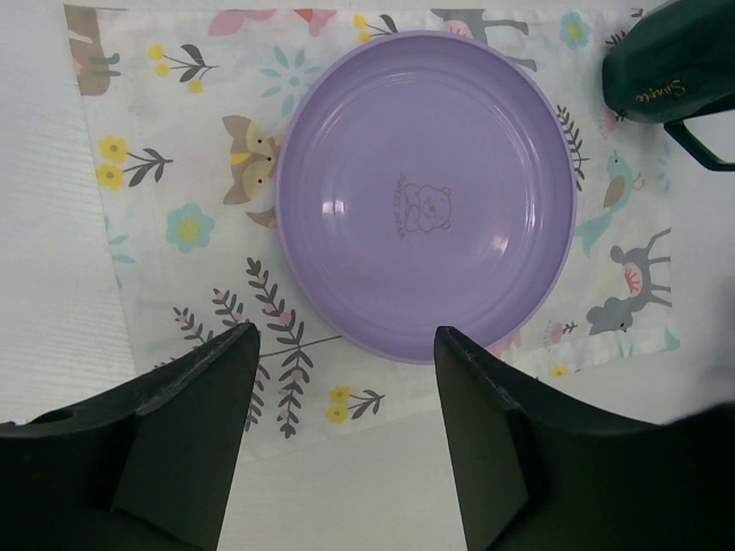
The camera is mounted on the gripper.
The left-right offset of the plate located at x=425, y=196 with respect to the end effector is 5 centimeters right.
To be level with the plate, the gripper must still advance 14 centimeters.
